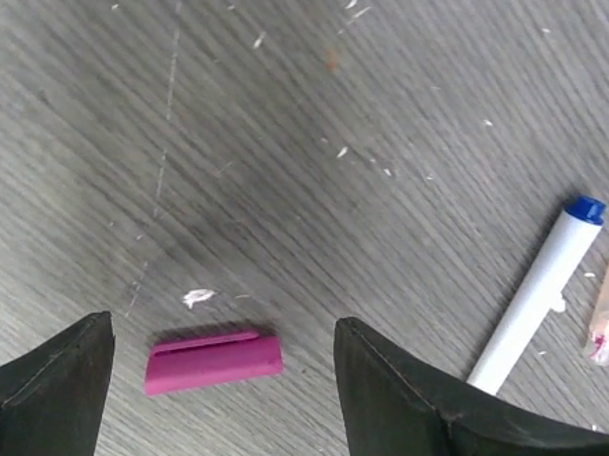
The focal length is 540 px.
- I want to know how far the white pen at 575,232 is from the camera. (Unit: cm) Answer in JSON.
- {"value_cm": 14.2}
- Relative to my gripper, is the white pen at 575,232 on the left or the right? Answer in JSON.
- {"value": "right"}
